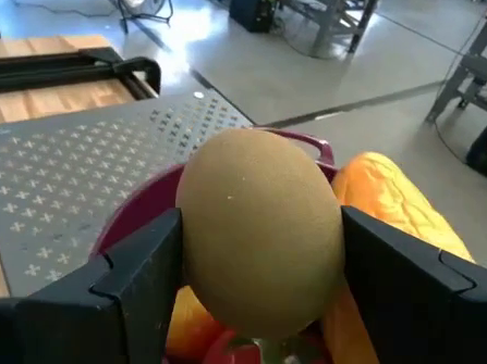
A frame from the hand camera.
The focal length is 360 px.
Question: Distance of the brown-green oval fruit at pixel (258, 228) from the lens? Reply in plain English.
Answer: Measured from the camera, the brown-green oval fruit at pixel (258, 228) is 8.5 centimetres away.

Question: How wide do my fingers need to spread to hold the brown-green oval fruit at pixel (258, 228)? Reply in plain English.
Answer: The estimated width of the brown-green oval fruit at pixel (258, 228) is 4.2 centimetres.

